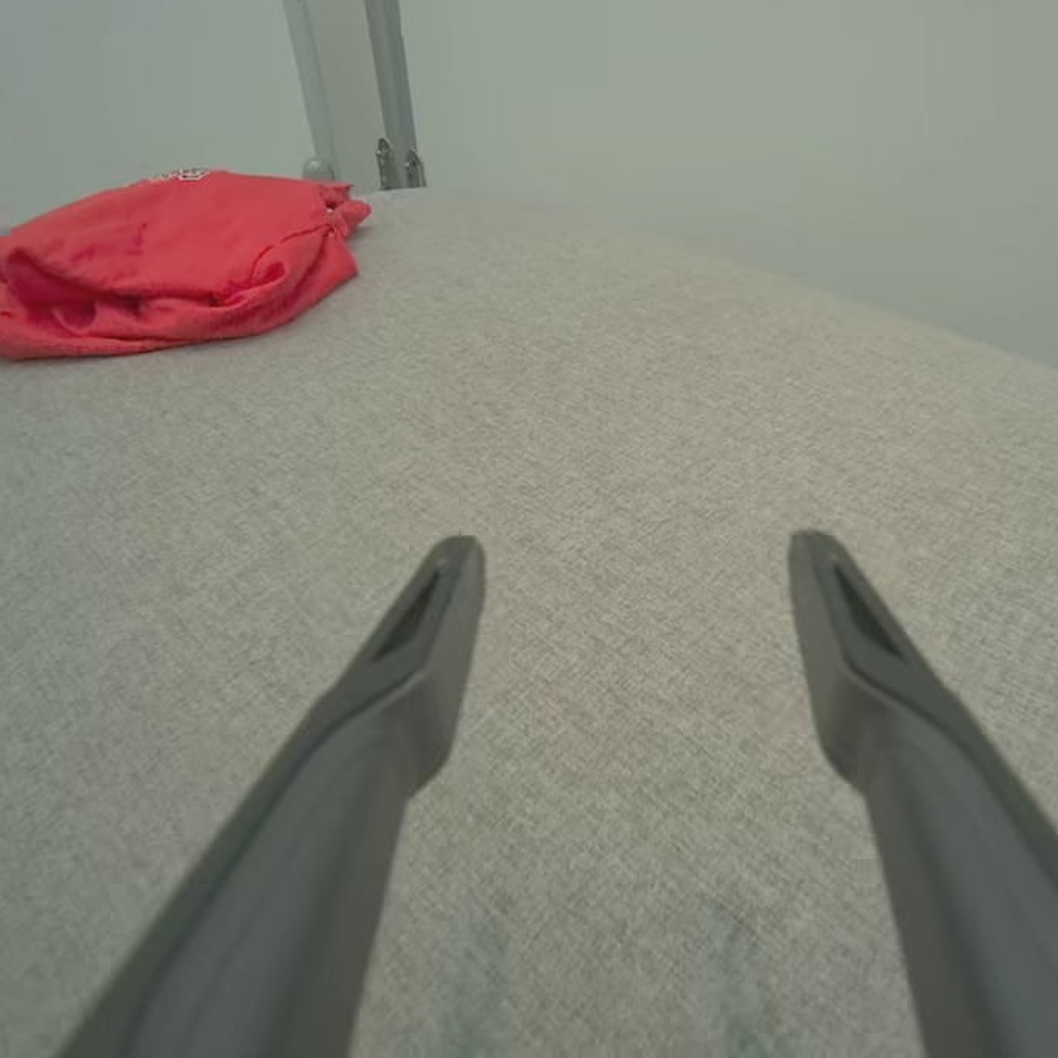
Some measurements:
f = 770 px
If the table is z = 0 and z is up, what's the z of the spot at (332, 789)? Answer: It's 101 millimeters up.
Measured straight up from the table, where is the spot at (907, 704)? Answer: Its height is 99 millimeters.
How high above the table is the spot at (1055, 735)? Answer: Its height is 0 millimeters.
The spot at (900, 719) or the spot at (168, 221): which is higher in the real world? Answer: It's the spot at (900, 719).
